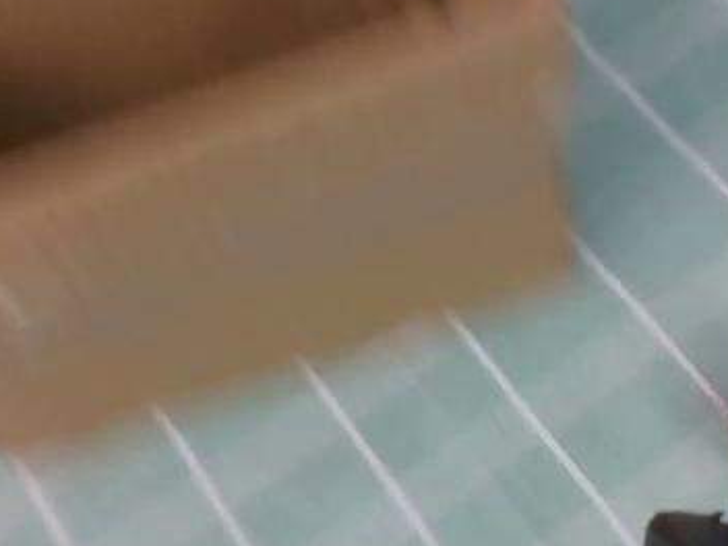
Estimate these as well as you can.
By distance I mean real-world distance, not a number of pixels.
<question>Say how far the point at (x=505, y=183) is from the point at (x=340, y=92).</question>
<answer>About 6.8 cm.</answer>
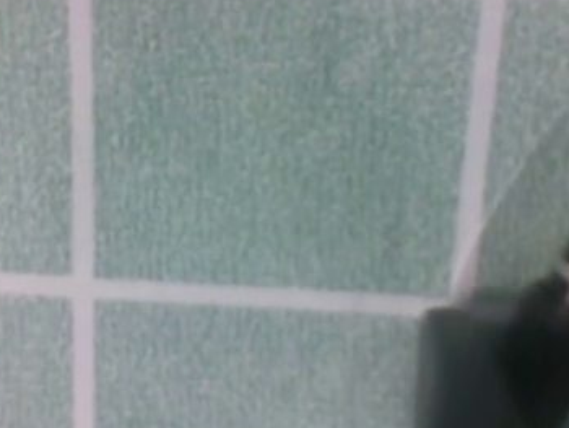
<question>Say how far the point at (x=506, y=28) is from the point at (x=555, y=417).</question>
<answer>About 4.7 cm.</answer>
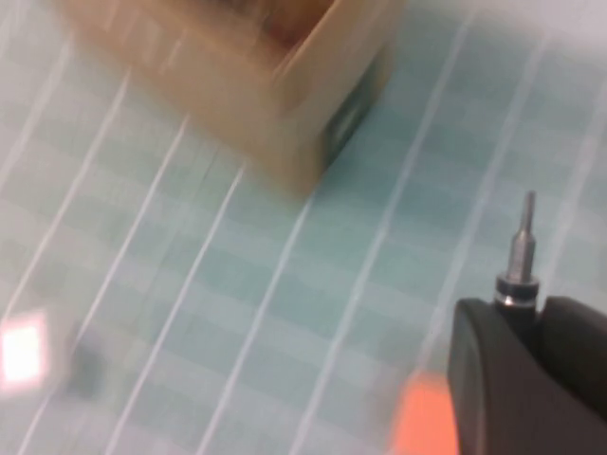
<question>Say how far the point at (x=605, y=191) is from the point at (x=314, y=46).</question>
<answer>About 21.8 cm.</answer>
